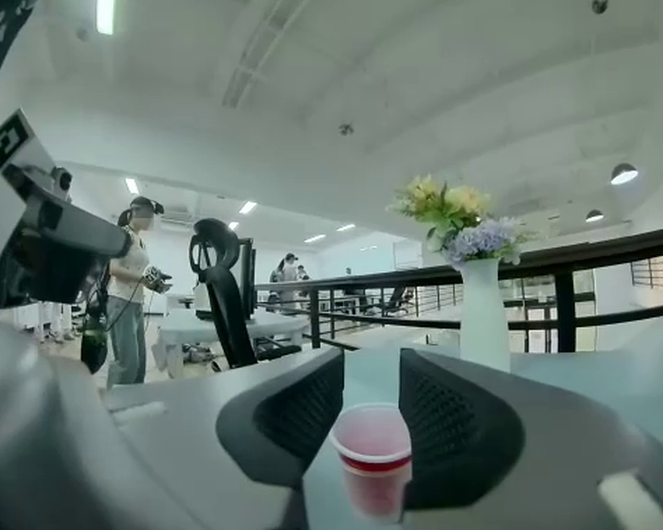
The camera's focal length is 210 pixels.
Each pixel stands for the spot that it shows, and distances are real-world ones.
Question: Now find how far point (495, 104) is from point (270, 115). Tell me briefly.
Answer: Around 3.54 metres, point to point.

Question: Estimate, in the real 3D scene, the distance from point (361, 62) to point (230, 74). Tell me briefly.
Answer: Approximately 1.62 metres.

Question: Would point (270, 115) be farther from the viewpoint than point (361, 62)? Answer yes or no.
Answer: yes

Question: Please tell me whether point (230, 74) or point (214, 122) is farther from the camera. Tell me briefly.
Answer: It would be point (214, 122).

Question: From the camera, how far is point (470, 106)? Tell me briefly.
Answer: The depth is 2.32 metres.

Question: Point (504, 157) from point (470, 106), distance? Tell me briefly.
Answer: About 1.53 metres, straight-line.

Question: Say whether point (504, 157) is located less than 1 metre from the camera that shot this. Answer yes or no.
Answer: no

Question: What's the distance to point (495, 104) from the camera position? Tell me briefly.
Answer: 2.11 metres from the camera.

